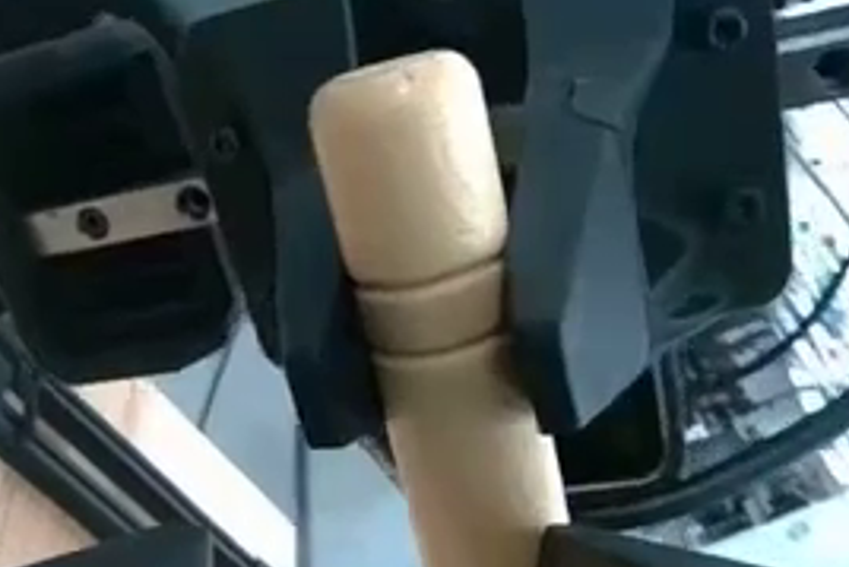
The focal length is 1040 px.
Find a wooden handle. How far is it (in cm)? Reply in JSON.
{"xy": [397, 118], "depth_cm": 9.0}
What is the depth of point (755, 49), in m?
0.132
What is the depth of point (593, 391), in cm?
9.6
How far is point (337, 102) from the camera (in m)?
0.092
